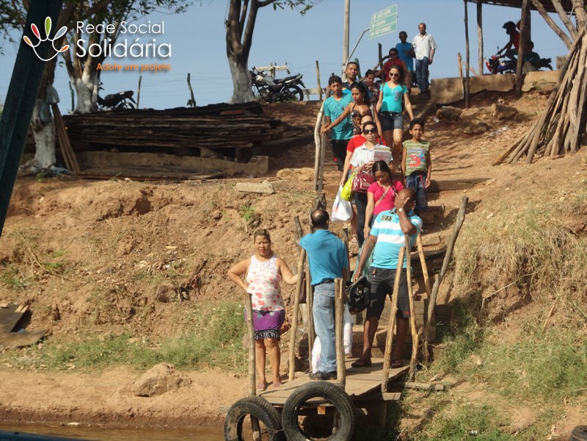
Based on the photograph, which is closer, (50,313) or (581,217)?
(581,217)

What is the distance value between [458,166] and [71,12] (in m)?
8.05

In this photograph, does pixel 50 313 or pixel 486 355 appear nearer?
pixel 486 355

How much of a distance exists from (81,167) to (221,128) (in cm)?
333

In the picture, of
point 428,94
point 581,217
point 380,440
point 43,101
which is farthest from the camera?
point 428,94

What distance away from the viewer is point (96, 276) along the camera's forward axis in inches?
685

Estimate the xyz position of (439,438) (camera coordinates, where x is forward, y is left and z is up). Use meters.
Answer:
(10.02, -1.30, -1.95)

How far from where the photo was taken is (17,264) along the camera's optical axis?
17.9 meters

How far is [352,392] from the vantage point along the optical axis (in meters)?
9.50

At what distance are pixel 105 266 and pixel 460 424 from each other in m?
8.94

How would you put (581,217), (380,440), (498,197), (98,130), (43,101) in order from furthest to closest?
1. (98,130)
2. (43,101)
3. (498,197)
4. (581,217)
5. (380,440)

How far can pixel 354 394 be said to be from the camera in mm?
9414

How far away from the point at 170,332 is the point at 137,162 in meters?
9.98

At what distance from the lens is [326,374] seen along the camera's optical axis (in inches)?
403

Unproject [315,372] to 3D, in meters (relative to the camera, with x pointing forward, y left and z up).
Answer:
(10.62, -0.21, -1.44)

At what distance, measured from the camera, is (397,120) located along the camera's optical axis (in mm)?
16359

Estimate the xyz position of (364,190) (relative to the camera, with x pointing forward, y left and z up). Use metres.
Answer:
(13.28, -0.84, 0.35)

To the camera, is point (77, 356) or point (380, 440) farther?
point (77, 356)

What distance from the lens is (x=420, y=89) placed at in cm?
3023

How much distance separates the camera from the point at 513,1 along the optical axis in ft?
102

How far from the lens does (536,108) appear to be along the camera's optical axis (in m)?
27.5

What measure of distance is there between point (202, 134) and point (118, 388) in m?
12.9

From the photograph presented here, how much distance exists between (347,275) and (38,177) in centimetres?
1226
